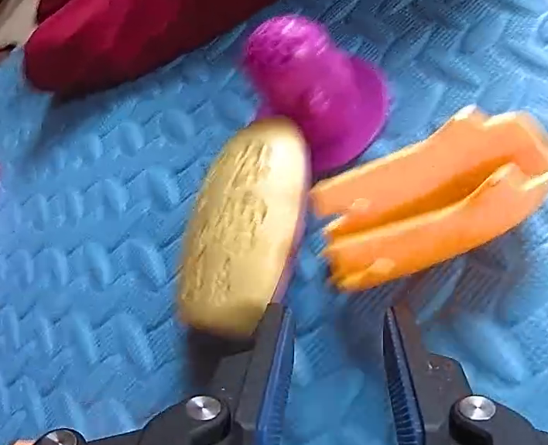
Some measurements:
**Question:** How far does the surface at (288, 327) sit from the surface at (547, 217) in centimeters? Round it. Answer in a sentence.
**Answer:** A straight line from the surface at (547, 217) to the surface at (288, 327) would be 8 cm long.

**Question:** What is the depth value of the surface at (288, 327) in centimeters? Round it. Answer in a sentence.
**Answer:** Relative to the camera, the surface at (288, 327) sits at a depth of 11 cm.

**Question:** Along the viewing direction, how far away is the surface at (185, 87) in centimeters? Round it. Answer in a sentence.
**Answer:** Measured from the camera, the surface at (185, 87) is 23 cm away.

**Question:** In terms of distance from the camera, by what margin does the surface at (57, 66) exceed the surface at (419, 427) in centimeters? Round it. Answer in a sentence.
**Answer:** From the viewpoint, the surface at (57, 66) is farther than the surface at (419, 427) by approximately 18 cm.

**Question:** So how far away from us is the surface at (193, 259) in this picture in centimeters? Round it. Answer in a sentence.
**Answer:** The distance from the camera to the surface at (193, 259) comes out to 14 cm.

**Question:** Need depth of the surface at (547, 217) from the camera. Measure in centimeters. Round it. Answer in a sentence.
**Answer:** The distance between the lens and the surface at (547, 217) is 12 cm.

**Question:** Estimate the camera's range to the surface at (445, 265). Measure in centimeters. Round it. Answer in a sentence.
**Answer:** Looking through the camera, the surface at (445, 265) is about 13 cm away.

